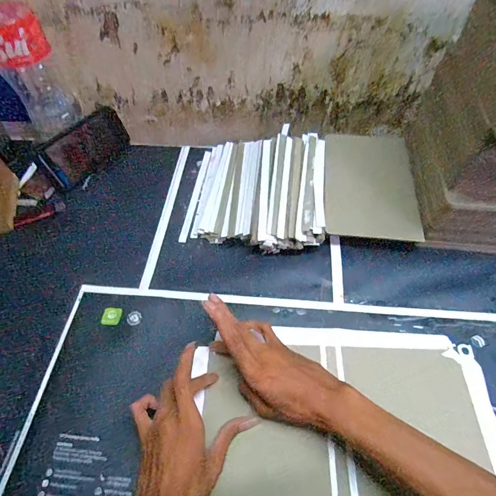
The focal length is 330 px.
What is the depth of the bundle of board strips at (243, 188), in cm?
55.5
